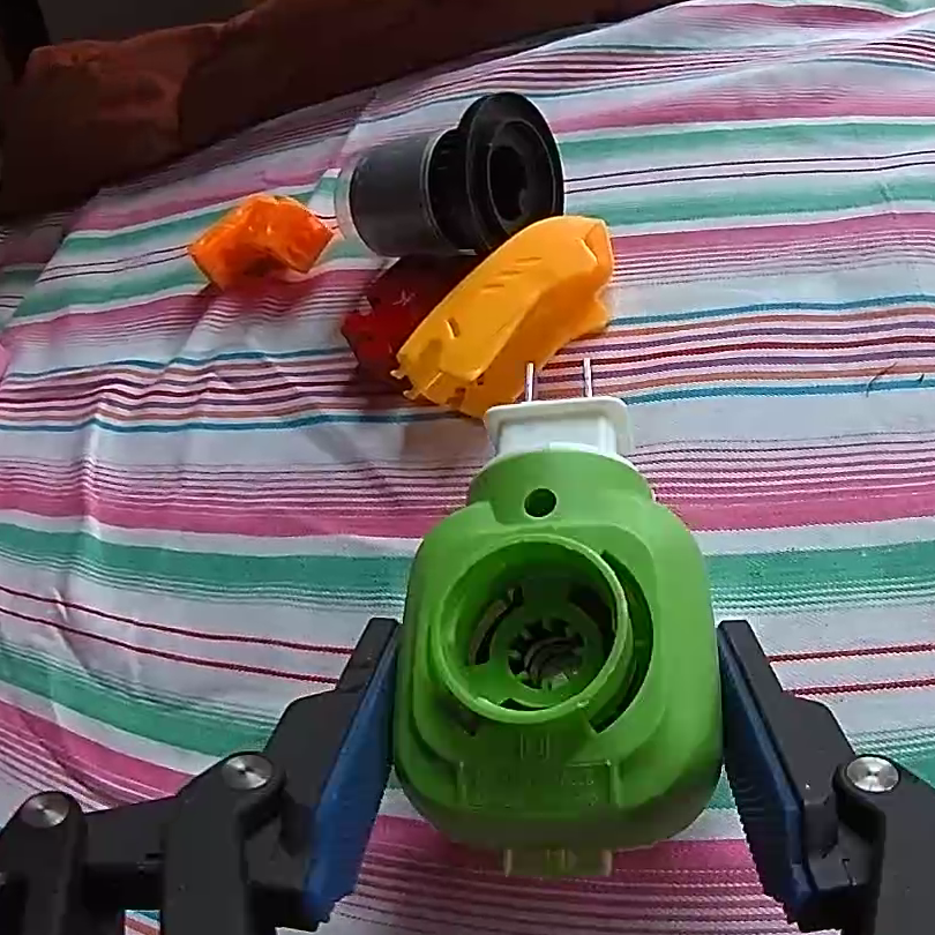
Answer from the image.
<question>If a point cloud filter discards everything beyond a cutoff distance, which of the black cylinder seen at <461, 189> or the green plug-in could survive while the other is cut?</question>
<answer>the green plug-in</answer>
<question>Starting a slow upward pan at the bottom of the picture, which would a viewer see before the other: the black cylinder seen at <461, 189> or the green plug-in?</question>
<answer>the green plug-in</answer>
